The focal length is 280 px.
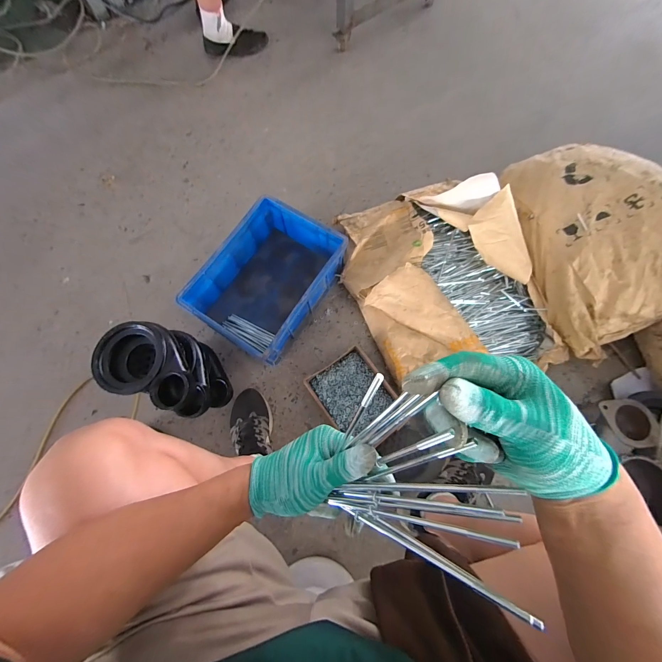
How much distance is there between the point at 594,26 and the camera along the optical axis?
1.14m

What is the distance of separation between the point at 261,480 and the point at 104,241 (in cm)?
103.6

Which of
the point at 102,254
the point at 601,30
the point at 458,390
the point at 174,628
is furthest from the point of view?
the point at 601,30

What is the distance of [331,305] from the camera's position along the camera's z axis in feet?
2.86

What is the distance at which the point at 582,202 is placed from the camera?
702mm

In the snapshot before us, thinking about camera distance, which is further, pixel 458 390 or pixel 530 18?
pixel 530 18

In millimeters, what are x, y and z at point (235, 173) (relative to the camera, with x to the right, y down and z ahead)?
(-333, -546, 988)

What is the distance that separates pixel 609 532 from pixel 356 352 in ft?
2.04

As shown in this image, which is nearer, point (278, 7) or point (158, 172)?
point (158, 172)

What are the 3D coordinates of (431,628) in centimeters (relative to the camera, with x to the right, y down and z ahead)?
(11.6, 34.3, 32.8)

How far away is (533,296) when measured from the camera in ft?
2.56

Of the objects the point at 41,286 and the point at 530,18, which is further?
the point at 530,18

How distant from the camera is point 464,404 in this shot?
0.607ft

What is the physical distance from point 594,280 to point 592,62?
1.04 meters

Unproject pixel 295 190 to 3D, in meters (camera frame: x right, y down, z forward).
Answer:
(-0.123, -0.483, 0.978)

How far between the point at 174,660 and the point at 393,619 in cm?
24.2

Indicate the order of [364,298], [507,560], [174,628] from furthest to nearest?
[364,298] → [507,560] → [174,628]

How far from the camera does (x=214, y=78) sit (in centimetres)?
106.8

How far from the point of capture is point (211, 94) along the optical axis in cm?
105.2

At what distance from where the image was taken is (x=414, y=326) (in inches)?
30.92

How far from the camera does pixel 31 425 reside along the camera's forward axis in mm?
793

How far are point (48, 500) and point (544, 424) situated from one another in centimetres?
43.1

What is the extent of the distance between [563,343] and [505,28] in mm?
1272
